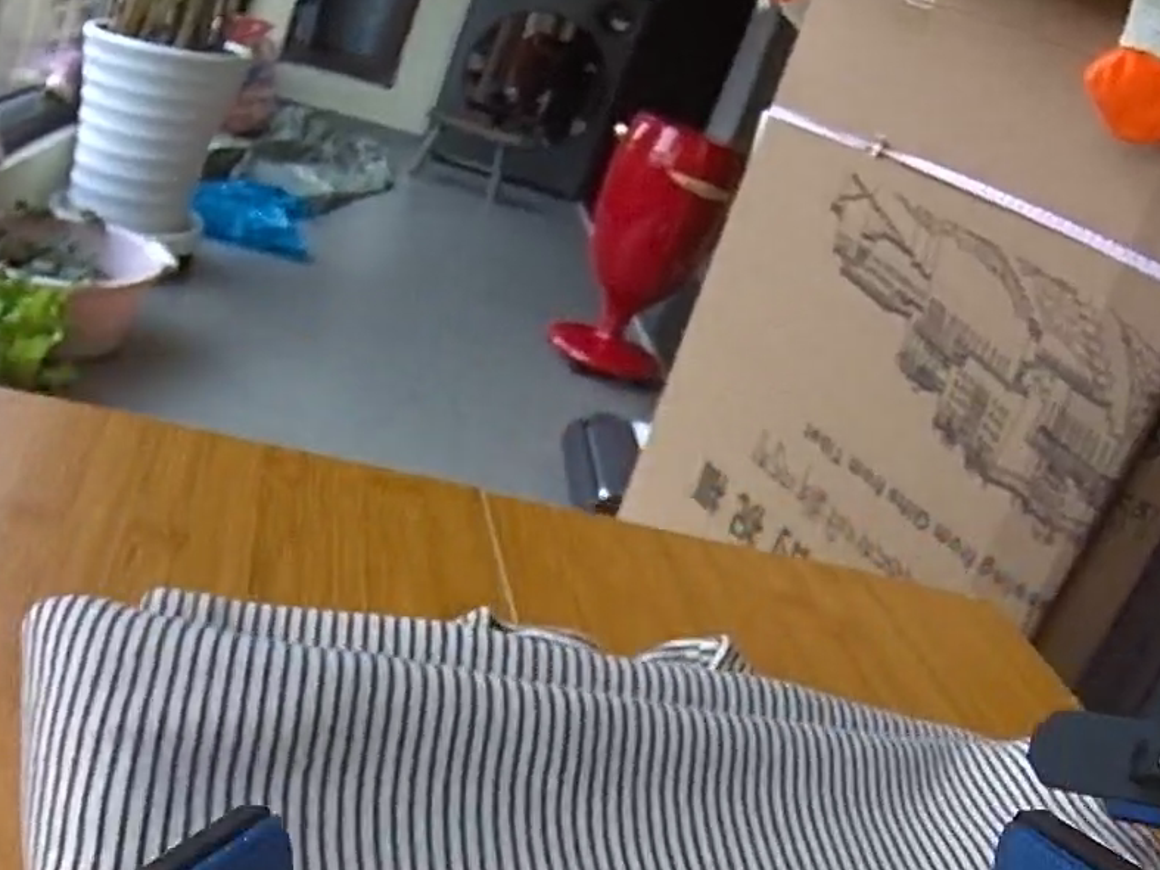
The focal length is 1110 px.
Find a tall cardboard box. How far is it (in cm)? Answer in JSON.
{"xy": [989, 347], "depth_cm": 80.9}
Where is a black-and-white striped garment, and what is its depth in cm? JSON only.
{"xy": [549, 817], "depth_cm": 23.0}
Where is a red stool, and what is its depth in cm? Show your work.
Location: (650, 239)
Endpoints: (590, 375), (691, 128)
Apparent size = sqrt((691 - 590)^2 + (375 - 128)^2) = 267 px
Physical size ≈ 53.4 cm
Distance = focal length * physical size / apparent size = 1110 * 53.4 / 267 = 222.0 cm
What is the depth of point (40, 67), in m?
1.889
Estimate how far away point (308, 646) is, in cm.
23.4
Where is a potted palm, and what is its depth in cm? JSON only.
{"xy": [164, 123], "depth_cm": 170.7}
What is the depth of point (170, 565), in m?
0.319
